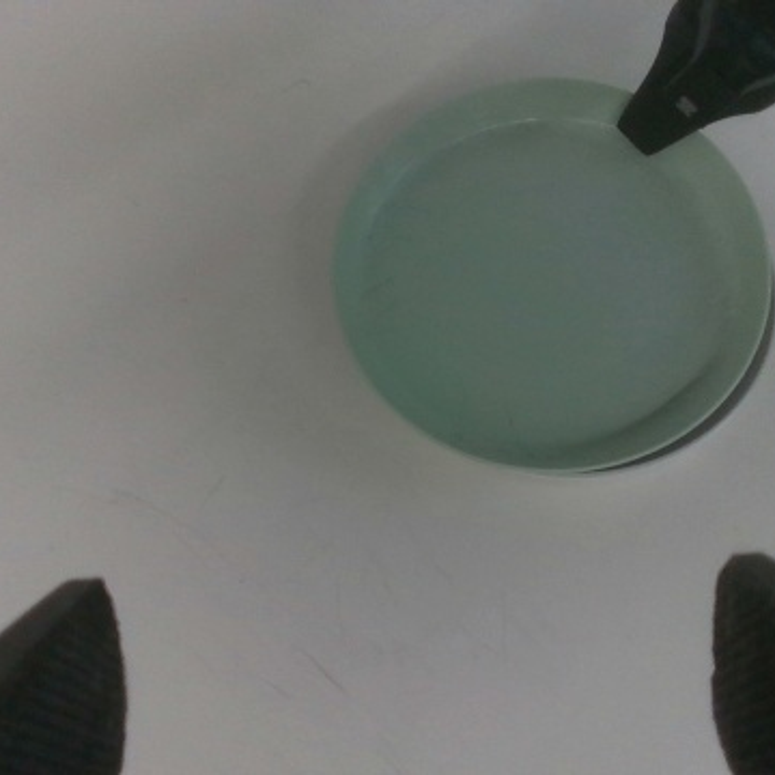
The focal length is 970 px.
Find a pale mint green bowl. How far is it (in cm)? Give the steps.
Pixel: (543, 272)
Opposite edges: (337, 247), (770, 301)
Apparent size = √((770 − 337)² + (301 − 247)²) = 436 px
Real size ≈ 19.5 cm
Depth = focal length × real size / apparent size = 970 × 19.5 / 436 = 43.4 cm
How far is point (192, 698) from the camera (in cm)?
38.5
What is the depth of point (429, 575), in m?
0.402
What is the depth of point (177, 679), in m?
0.389
